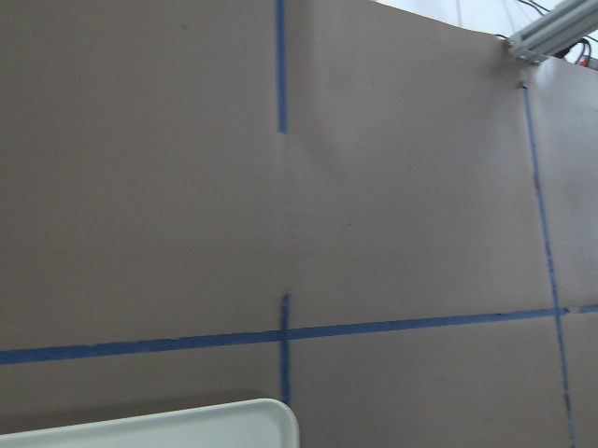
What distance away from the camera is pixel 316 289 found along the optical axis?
1.427 feet

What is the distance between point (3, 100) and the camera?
1.139 ft

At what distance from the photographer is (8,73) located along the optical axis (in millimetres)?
353

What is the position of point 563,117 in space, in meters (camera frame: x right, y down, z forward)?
(0.413, -0.171, 0.677)

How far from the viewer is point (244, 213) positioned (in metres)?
0.42

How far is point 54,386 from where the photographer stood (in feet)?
1.07

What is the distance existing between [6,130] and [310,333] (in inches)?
12.38

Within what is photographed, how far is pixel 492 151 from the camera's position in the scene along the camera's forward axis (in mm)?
589

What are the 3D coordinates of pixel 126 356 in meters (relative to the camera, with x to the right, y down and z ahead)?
(-0.139, 0.105, 0.350)

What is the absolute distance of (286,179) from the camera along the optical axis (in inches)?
17.48

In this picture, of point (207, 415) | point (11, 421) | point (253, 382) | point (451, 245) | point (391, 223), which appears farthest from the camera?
point (451, 245)

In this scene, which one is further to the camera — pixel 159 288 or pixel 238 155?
pixel 238 155

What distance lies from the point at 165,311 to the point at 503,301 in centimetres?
40.9

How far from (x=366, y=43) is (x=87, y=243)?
388mm

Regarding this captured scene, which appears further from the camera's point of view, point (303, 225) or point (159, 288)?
point (303, 225)

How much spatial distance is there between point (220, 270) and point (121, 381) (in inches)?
4.71

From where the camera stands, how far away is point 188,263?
0.39 metres

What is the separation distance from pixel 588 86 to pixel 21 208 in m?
0.83

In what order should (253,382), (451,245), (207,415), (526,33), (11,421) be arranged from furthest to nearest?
1. (526,33)
2. (451,245)
3. (253,382)
4. (207,415)
5. (11,421)

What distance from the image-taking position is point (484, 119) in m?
0.59

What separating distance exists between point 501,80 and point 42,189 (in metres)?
0.60

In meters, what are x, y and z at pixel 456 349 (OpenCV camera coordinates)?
(0.180, 0.141, 0.498)

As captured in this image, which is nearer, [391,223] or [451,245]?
[391,223]
